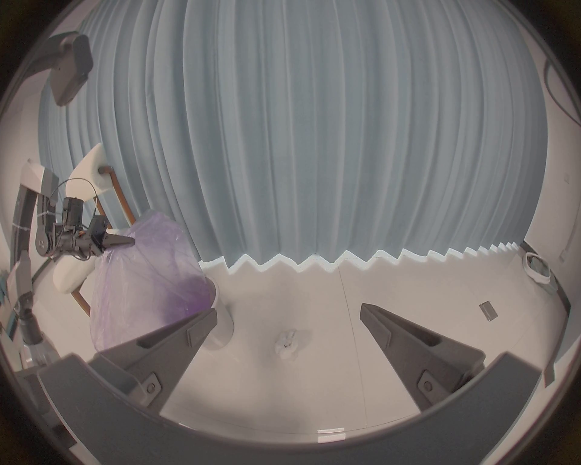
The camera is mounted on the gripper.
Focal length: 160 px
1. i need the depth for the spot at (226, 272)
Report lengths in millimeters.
I'd say 867 millimeters.
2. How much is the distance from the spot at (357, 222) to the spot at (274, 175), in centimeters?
Straight line: 47.0 centimeters.
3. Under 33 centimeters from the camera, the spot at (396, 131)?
no
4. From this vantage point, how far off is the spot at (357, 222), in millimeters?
It's 764 millimeters away.
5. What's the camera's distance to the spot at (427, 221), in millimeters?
689 millimeters from the camera.
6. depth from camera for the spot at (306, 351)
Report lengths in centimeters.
The depth is 49.2 centimeters.
